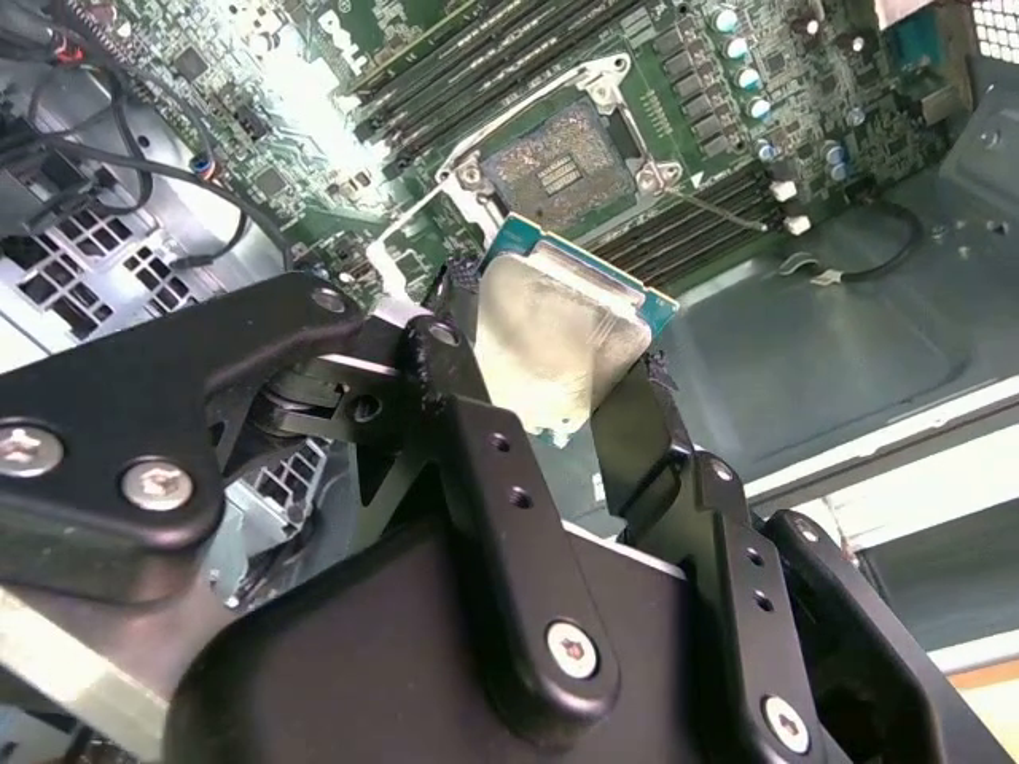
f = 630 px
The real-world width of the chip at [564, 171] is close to 58 mm.
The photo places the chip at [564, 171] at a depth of 300 mm.
